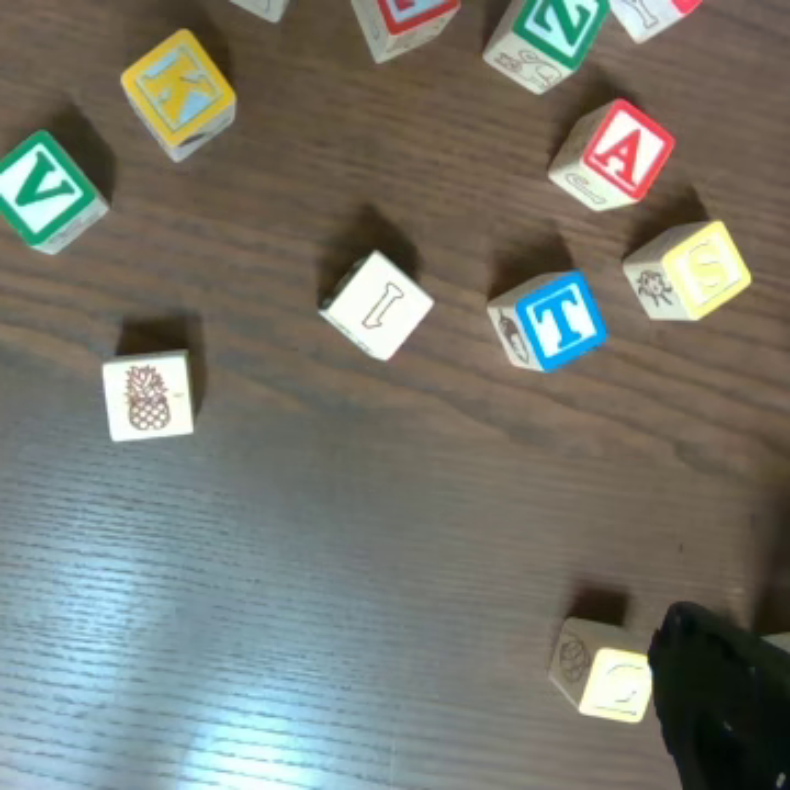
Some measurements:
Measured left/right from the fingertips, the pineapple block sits 0.06m left.
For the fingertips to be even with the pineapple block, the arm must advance 0.16m.
